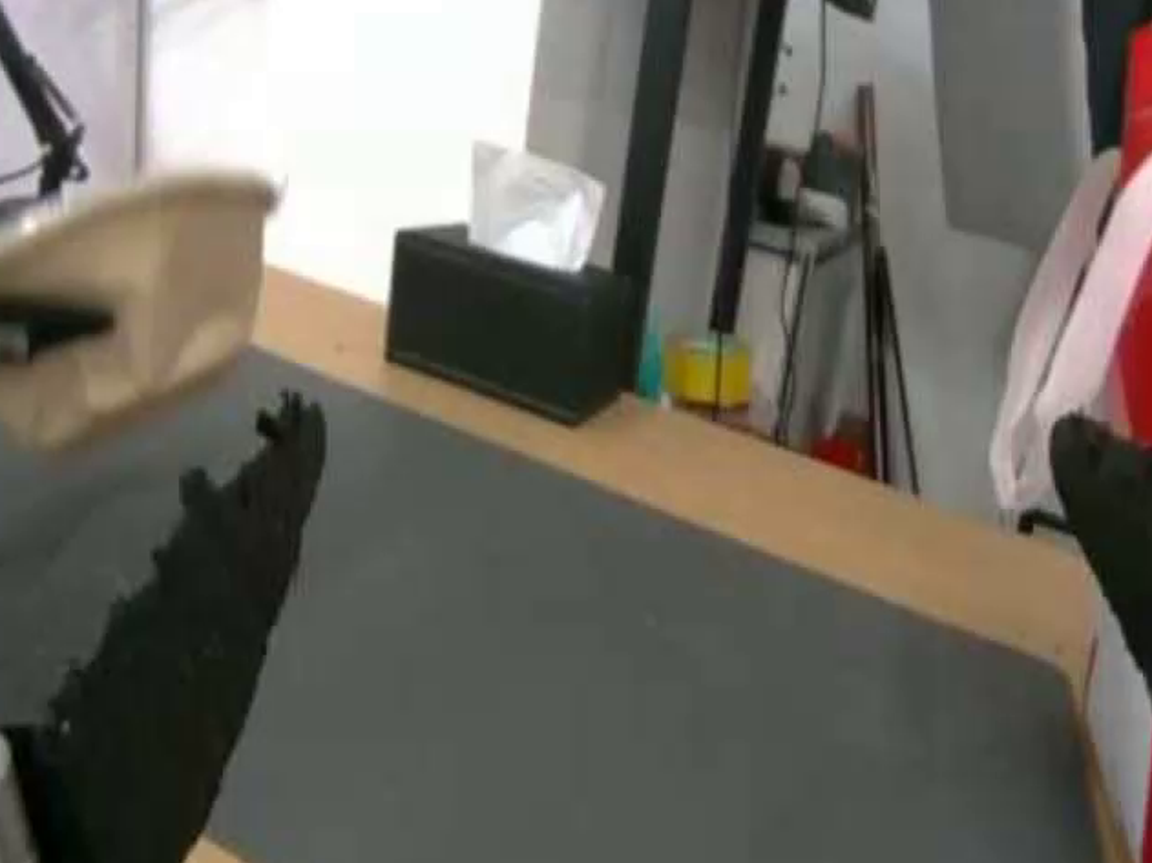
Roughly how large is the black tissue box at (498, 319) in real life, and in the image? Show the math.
Actual span: about 23.3 cm
Endpoints: (390, 286), (629, 360)
Span in pixels = sqrt((629 - 390)^2 + (360 - 286)^2) = 250 px
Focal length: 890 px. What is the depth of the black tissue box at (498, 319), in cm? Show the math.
Distance from the camera = focal length * actual span / span in pixels = 890 * 23.3 / 250 = 82.9 cm
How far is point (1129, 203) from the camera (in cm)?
31.9
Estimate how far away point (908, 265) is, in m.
3.028
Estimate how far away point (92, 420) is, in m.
0.477
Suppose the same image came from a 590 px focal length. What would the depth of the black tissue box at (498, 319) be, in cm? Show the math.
Distance from the camera = focal length * actual span / span in pixels = 590 * 23.3 / 250 = 55.0 cm
